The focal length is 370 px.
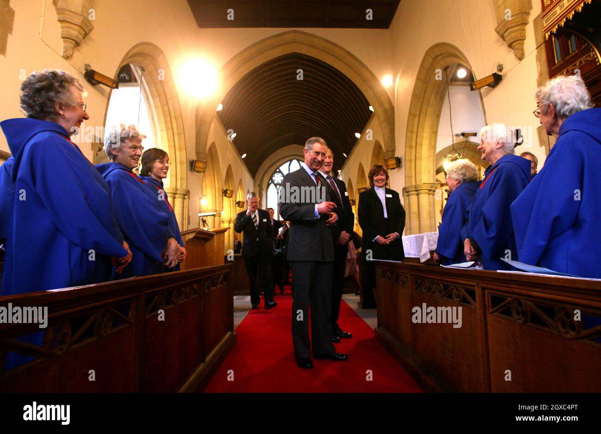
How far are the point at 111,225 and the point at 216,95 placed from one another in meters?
7.65

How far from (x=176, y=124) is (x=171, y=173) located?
3.20 ft

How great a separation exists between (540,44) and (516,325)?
3.34 metres

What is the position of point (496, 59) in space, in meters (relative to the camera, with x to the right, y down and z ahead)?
(2.27, -1.82, 4.30)

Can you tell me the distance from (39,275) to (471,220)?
211cm

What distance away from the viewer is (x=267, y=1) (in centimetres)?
777

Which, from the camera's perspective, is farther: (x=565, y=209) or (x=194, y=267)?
(x=194, y=267)

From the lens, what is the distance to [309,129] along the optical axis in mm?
17469

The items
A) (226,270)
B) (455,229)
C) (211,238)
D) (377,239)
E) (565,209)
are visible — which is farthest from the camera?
(211,238)

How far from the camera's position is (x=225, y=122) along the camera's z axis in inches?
455

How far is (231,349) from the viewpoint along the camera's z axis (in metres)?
2.87

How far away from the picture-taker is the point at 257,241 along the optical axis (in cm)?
481

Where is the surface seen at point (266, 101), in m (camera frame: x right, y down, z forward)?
(-1.21, -4.04, 12.98)

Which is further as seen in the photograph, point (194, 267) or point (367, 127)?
point (367, 127)

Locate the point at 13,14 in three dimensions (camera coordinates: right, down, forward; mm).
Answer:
(-2372, -1672, 3066)

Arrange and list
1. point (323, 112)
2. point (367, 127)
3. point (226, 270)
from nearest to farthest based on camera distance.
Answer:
point (226, 270) → point (367, 127) → point (323, 112)

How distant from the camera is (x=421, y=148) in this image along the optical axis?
295 inches

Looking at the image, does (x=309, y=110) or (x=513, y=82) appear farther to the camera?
(x=309, y=110)

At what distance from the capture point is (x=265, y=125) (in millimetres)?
15664

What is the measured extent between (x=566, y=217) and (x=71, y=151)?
1.80 meters

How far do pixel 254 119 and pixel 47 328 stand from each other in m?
13.6

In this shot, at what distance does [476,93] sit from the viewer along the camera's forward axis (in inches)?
384

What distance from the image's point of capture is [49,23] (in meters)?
3.53
